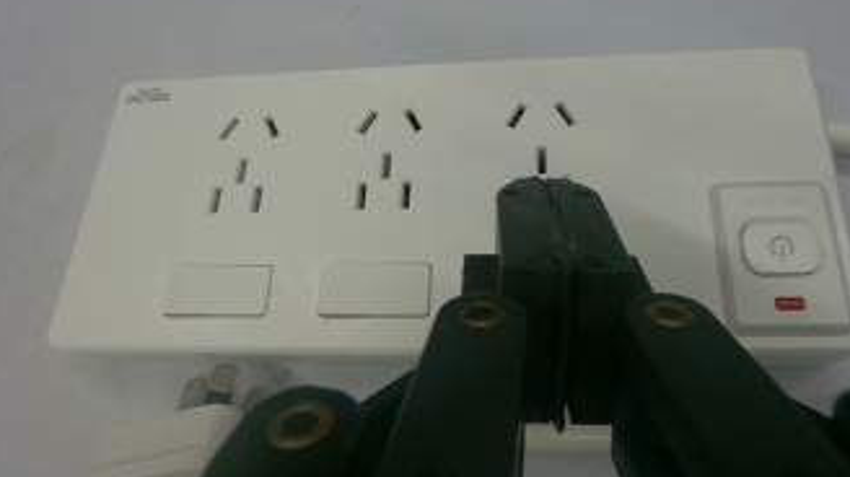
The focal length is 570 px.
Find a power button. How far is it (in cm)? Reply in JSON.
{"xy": [778, 239], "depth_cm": 14.0}
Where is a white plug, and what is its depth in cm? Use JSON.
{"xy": [156, 452], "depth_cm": 13.0}
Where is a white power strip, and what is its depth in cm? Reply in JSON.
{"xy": [291, 211], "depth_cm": 16.0}
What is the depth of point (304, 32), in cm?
21.7
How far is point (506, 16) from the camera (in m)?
0.209
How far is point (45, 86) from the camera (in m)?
0.222
